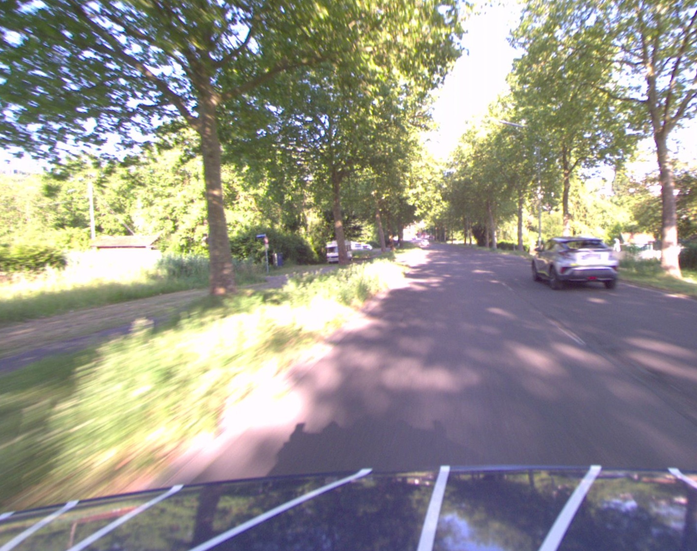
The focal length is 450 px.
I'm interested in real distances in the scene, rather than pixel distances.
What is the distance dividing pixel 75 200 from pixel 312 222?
132 feet

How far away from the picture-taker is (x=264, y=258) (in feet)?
130

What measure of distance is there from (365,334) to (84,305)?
1730 cm

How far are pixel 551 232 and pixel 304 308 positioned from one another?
2828 inches

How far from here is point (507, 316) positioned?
28.7 feet

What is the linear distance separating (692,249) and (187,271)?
34967mm

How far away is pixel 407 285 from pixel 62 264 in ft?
77.1

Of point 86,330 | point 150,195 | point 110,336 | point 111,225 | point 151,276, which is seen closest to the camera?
point 110,336

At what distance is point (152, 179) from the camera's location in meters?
39.0

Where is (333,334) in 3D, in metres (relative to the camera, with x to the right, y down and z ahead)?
(-0.15, 1.03, 8.13)

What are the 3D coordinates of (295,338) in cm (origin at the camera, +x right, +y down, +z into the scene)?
(-73, 97, 751)

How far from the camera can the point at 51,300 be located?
2107 centimetres

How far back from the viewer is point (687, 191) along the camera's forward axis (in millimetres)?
20712

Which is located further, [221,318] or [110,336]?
[110,336]

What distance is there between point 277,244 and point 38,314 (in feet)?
74.7

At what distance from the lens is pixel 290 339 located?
7420 mm

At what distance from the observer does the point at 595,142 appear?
25836 mm

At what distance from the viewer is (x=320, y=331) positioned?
804 centimetres

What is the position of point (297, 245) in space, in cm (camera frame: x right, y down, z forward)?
(-454, -311, 4757)

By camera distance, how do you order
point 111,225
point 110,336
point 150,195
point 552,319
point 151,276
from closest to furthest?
point 552,319 < point 110,336 < point 151,276 < point 150,195 < point 111,225

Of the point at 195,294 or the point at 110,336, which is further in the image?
the point at 195,294

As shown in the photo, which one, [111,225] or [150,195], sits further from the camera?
[111,225]

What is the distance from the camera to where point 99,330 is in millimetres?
16423
